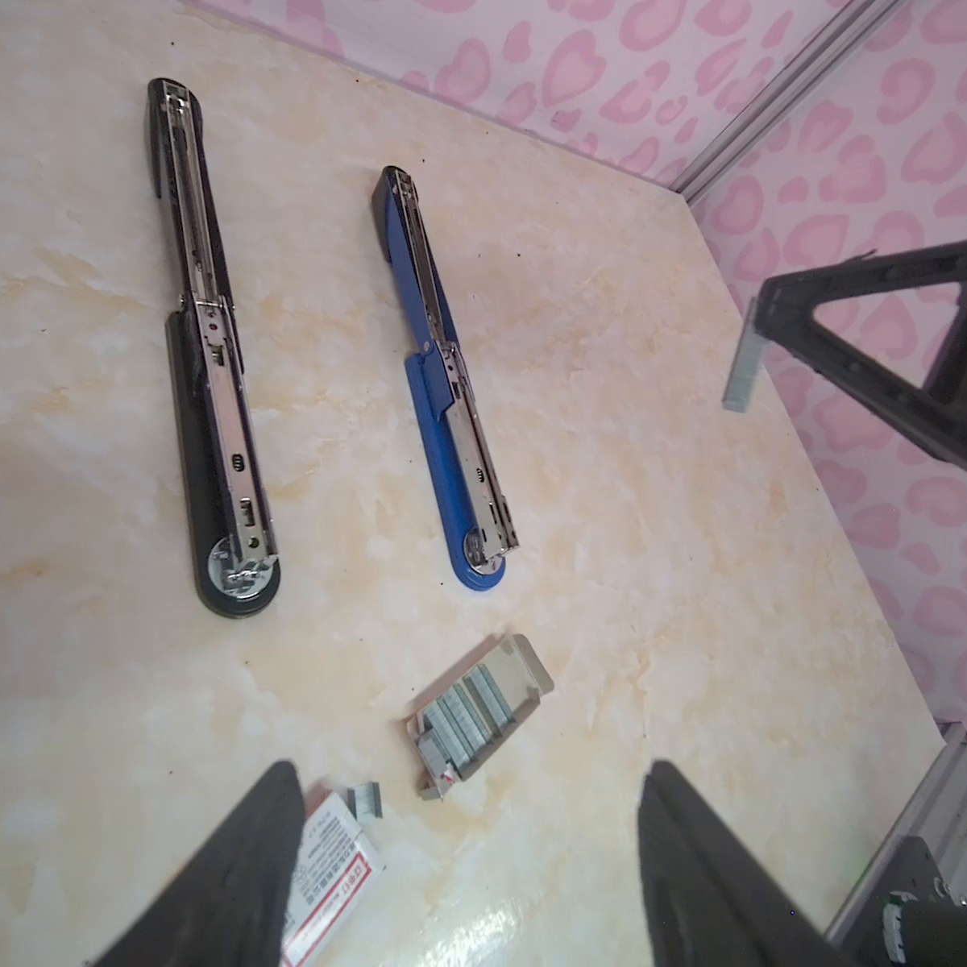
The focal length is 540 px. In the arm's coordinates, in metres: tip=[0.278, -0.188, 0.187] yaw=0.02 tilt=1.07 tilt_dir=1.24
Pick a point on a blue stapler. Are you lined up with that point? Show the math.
Blue stapler: at (475, 512)
Spot straight below the gripper: (234, 802)
Gap right in the picture ≈ 0.106 m
Gap up in the picture ≈ 0.142 m
Picture right, in the arm's axes = (cos(yaw), sin(yaw)) = (cos(0.02), sin(0.02)) = (1.000, 0.020)
Picture up, in the arm's axes = (-sin(yaw), cos(yaw)) = (-0.020, 1.000)
Move = gap right * picture right + gap up * picture up = 0.106 * (1.000, 0.020) + 0.142 * (-0.020, 1.000) = (0.103, 0.144) m
Target = tip + move = (0.278, -0.188) + (0.103, 0.144) = (0.381, -0.044) m
Distance to move = sqrt(0.103^2 + 0.144^2) = 0.177 m
Lined up (within 0.02 m)? 0.177 >= 0.02, so no
